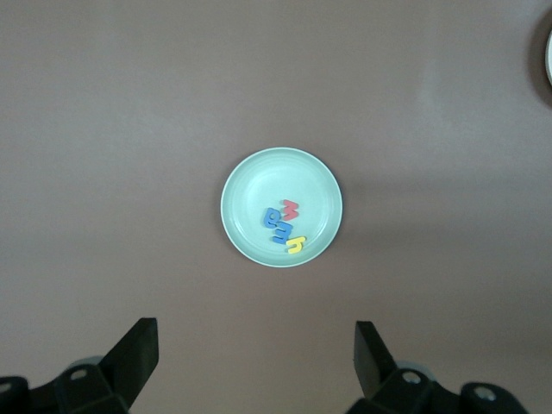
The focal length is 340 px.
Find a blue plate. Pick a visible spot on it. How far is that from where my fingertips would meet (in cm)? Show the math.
Where the fingertips would meet: pixel (257, 337), depth: about 16.4 cm
Blue plate: pixel (280, 198), depth: about 56.7 cm
Ahead = object depth - fingertip depth = 56.7 - 16.4 = 40.3 cm
Right of the fingertips: about 1.4 cm
Down from the fingertips: about -8.2 cm
Straight-line distance = sqrt(ahead^2 + right^2 + down^2) = sqrt(40.3^2 + 1.4^2 + (-8.2)^2) = 41.1 cm
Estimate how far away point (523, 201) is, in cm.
58.7
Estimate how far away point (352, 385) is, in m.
0.634
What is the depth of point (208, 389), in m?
0.624
